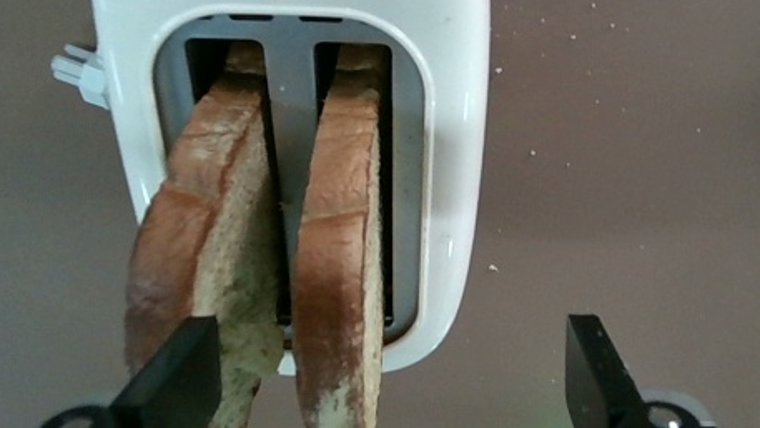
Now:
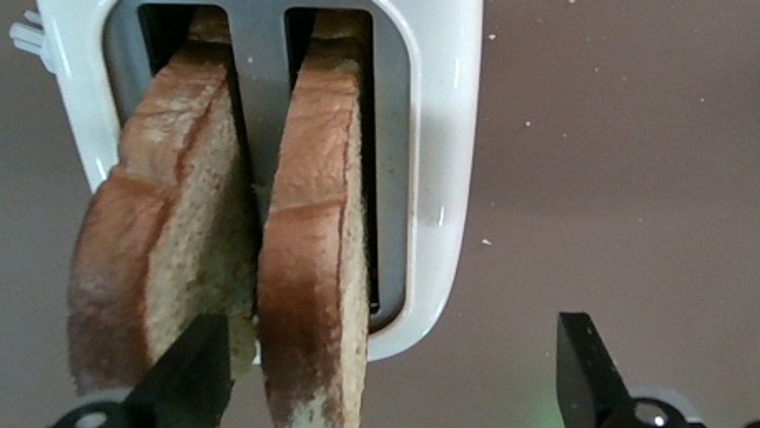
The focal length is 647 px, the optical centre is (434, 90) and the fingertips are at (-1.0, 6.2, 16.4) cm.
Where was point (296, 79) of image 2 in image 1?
[323, 105]
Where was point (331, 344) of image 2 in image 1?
[355, 337]
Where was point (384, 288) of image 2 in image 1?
[398, 302]
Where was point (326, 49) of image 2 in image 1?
[349, 79]
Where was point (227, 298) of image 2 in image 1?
[255, 306]
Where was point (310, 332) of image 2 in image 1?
[337, 325]
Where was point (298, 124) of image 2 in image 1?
[326, 144]
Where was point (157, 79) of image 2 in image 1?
[200, 105]
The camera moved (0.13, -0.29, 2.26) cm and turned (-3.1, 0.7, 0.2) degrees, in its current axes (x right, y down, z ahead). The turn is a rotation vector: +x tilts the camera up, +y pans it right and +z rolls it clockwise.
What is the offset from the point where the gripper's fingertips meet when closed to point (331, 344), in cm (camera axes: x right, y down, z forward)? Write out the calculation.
Match in image 1: (355, 337)
Lens distortion: small
Corrected for the turn = (355, 337) rotated by (3.1, -0.7, -0.2) degrees = (349, 298)
Disparity in y = 298 − 344 = -46 px
Pixels from centre = 298 − 90 = 208 px
Depth = (focal length × move down − pixels from centre × move ahead) / disparity = (647 × (-0.29) − 208 × 2.26) / (-46) = (-187.63 − 470.08) / (-46) = -657.71 / (-46) = 14.3 cm
Right of the camera = (x − centre x) × depth / focal length = (331 − 434) × 14.3 / 647 = -2.3 cm
Down from the camera = (y − centre y) × depth / focal length = (344 − 90) × 14.3 / 647 = 5.6 cm
Offset = (right, down, depth) − fingertips = (-2.3, 5.6, 14.3) − (-1.0, 6.2, 16.4) = (-1.3, -0.6, -2.1) cm
Would closing now pinch that exact spot? yes
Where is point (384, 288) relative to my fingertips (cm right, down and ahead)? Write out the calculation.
Match in image 1: (398, 302)
Lens distortion: small
Corrected for the turn = (398, 302) rotated by (3.1, -0.7, -0.2) degrees = (391, 264)
Disparity in y = 264 − 288 = -24 px
Pixels from centre = 264 − 90 = 174 px
Depth = (focal length × move down − pixels from centre × move ahead) / disparity = (647 × (-0.29) − 174 × 2.26) / (-24) = (-187.63 − 393.24) / (-24) = -580.87 / (-24) = 24.2 cm
Right of the camera = (x − centre x) × depth / focal length = (384 − 434) × 24.2 / 647 = -1.9 cm
Down from the camera = (y − centre y) × depth / focal length = (288 − 90) × 24.2 / 647 = 7.4 cm
Offset = (right, down, depth) − fingertips = (-1.9, 7.4, 24.2) − (-1.0, 6.2, 16.4) = (-0.9, 1.2, 7.8) cm
Would closing now pinch that exact spot? no
